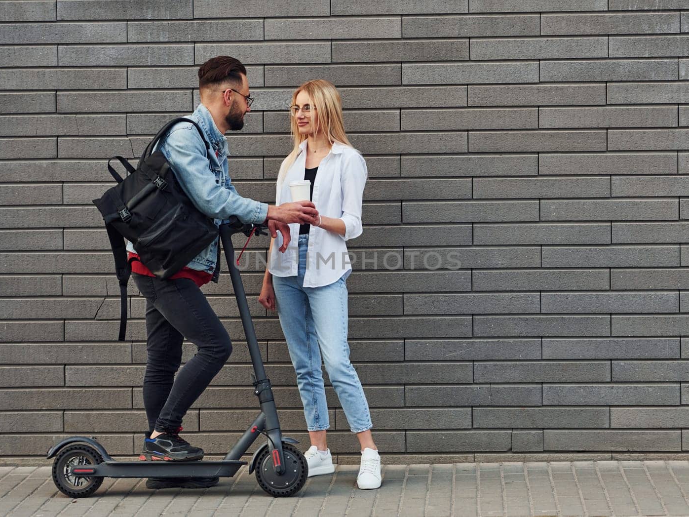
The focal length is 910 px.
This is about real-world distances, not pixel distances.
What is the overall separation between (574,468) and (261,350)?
1857 mm

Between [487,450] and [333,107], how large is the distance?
2108 millimetres

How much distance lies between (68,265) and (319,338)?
5.25 ft

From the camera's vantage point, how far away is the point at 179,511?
14.2 ft

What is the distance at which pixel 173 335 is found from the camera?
15.6 feet

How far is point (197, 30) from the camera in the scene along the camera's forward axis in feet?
17.0

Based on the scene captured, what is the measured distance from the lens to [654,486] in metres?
4.62

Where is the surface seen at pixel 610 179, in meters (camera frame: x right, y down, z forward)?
(1.49, -0.44, 5.10)

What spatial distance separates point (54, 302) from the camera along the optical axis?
5.28m

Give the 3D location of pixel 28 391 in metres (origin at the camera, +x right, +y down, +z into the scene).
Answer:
(-1.83, 0.77, 5.29)

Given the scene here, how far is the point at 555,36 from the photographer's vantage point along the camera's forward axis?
5092 mm

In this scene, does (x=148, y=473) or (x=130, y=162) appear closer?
(x=148, y=473)

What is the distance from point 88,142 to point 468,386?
259 cm

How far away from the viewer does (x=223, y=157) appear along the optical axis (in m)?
4.67

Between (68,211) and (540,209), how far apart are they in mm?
2696

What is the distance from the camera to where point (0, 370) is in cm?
530

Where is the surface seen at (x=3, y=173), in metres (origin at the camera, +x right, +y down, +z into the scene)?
(-1.97, -0.49, 5.28)

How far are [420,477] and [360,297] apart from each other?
1052 millimetres

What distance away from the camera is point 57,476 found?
4552 millimetres
